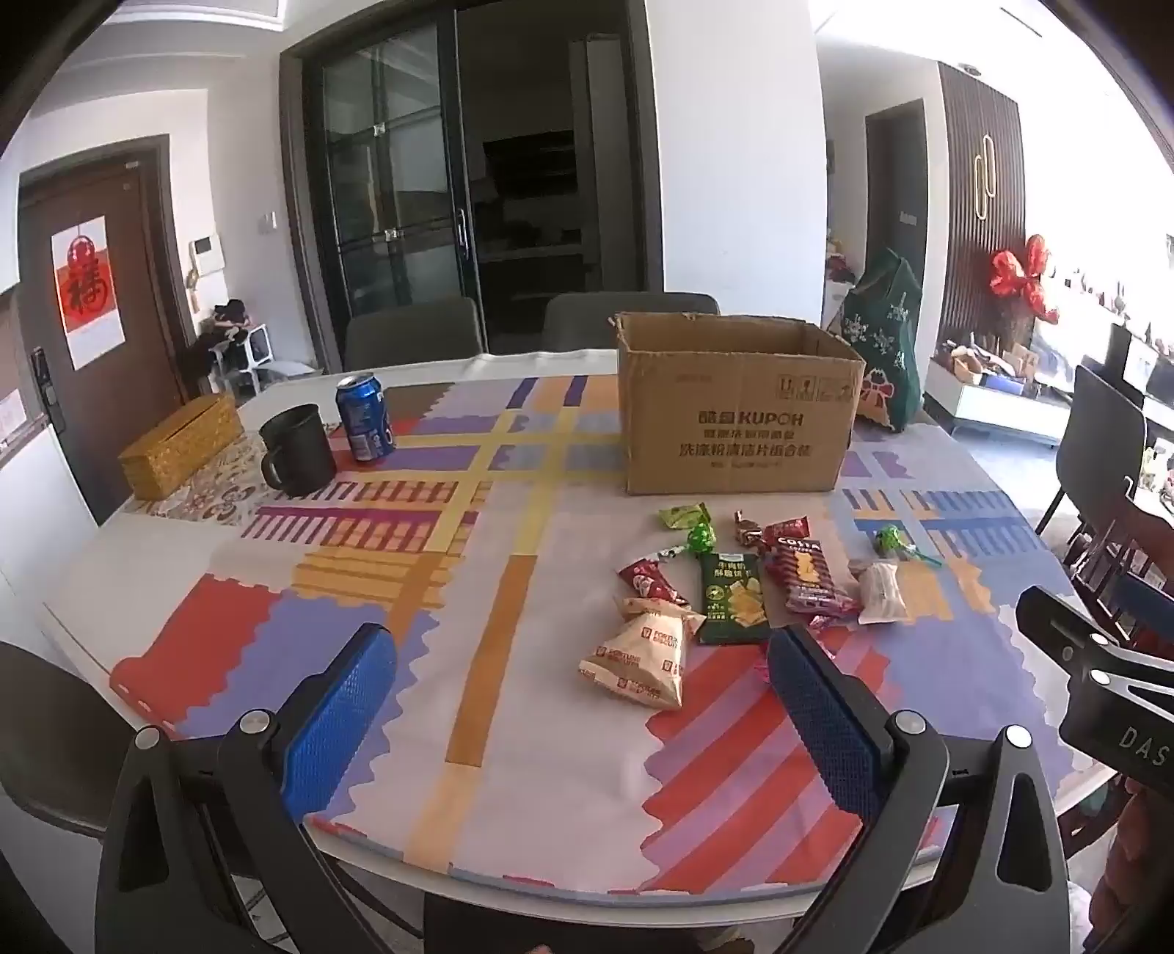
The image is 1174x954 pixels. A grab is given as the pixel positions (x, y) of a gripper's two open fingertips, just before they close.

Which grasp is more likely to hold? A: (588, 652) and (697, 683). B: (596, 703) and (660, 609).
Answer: A

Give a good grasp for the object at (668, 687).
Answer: [[599, 641], [701, 665]]

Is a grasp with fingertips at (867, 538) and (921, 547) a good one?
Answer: Yes

